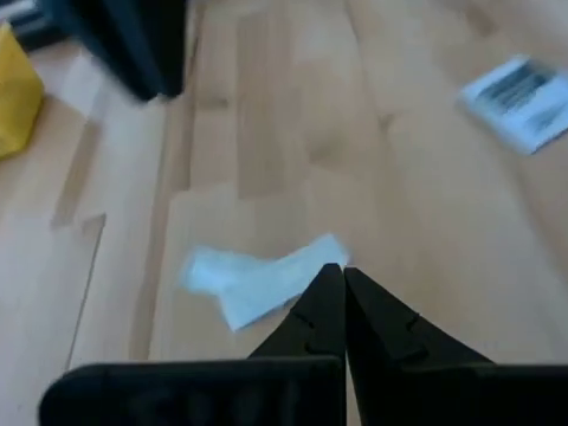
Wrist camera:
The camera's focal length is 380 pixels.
How far does the camera sit from the spot at pixel (561, 243)? 14.8 centimetres
Looking at this photo, is the spot at pixel (530, 129) or the spot at pixel (554, 357) farther from where the picture was taken? the spot at pixel (530, 129)
Which is nearer in depth, the spot at pixel (550, 205) or the spot at pixel (23, 107)? the spot at pixel (550, 205)
